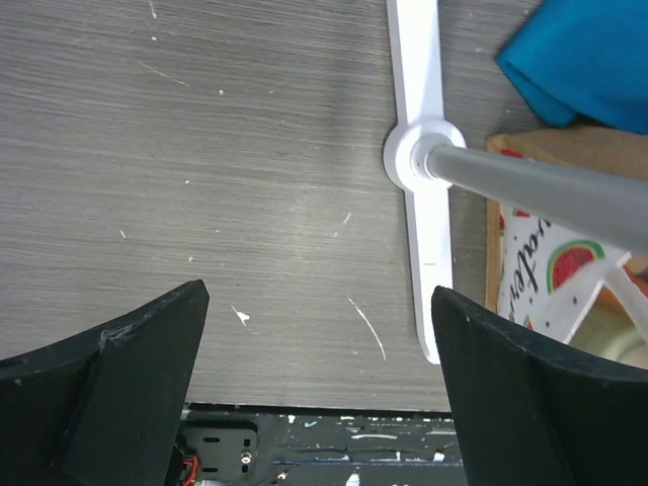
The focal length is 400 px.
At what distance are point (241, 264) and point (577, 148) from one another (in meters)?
0.264

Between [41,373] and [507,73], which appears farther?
[507,73]

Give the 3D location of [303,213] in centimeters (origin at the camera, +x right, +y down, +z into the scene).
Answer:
(-1.7, -2.6, 32.8)

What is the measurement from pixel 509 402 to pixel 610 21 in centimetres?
31.3

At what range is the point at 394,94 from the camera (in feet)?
0.992

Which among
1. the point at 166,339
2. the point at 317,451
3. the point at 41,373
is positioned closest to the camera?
the point at 41,373

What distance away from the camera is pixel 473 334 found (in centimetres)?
10.8

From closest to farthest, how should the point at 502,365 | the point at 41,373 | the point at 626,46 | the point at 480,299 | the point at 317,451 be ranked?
the point at 41,373
the point at 502,365
the point at 626,46
the point at 480,299
the point at 317,451

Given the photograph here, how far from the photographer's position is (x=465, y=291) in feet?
1.212

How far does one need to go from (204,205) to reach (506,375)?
273 millimetres

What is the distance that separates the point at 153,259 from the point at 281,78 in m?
0.178

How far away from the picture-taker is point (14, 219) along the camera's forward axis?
12.04 inches

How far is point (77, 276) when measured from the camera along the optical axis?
327 mm

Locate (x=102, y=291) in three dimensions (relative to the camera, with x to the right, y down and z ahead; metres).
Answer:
(-0.188, 0.039, 0.333)

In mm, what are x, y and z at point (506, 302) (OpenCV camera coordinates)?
(145, 46, 313)

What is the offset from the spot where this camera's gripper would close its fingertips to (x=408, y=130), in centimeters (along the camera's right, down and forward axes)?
(6.3, -10.0, 13.6)

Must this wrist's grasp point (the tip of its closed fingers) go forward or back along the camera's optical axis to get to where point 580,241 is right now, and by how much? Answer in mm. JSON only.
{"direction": "forward", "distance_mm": 84}

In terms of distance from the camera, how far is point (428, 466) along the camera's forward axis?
0.443 meters

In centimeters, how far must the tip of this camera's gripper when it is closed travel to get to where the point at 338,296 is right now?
21.1

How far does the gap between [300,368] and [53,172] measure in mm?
265

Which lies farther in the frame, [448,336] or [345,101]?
[345,101]

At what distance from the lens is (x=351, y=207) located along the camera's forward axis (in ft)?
1.081

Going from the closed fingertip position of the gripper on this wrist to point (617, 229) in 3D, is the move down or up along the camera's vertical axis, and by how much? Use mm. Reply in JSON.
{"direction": "up", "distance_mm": 22}

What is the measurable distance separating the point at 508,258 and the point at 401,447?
24.8 centimetres

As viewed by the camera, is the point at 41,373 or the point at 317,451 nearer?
the point at 41,373

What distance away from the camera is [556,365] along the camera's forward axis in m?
0.073

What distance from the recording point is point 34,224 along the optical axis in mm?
309
